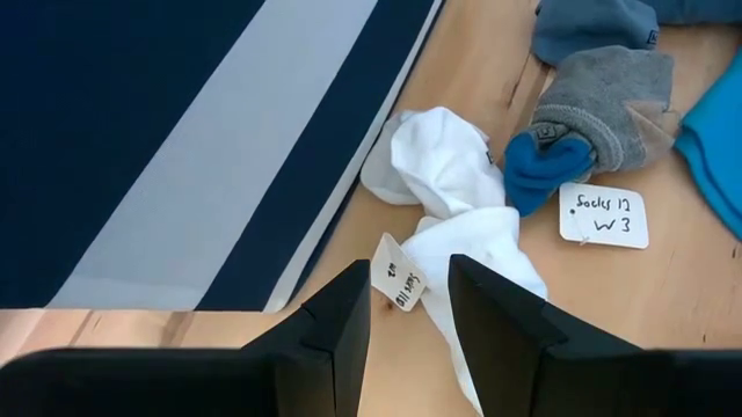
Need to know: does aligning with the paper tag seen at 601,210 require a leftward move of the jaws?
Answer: no
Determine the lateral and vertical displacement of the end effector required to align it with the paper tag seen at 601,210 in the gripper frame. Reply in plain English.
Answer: Shift 126 mm right and 20 mm down.
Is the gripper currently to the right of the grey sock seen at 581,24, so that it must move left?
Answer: no
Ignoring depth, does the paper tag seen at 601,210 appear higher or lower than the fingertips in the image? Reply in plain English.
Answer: The paper tag seen at 601,210 is higher in the image.
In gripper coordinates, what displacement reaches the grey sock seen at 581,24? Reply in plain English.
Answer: Move 130 mm right, 89 mm up and 186 mm forward.
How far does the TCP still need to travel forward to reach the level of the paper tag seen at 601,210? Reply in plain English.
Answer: 115 mm forward.
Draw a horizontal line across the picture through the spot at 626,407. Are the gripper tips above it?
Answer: Yes.
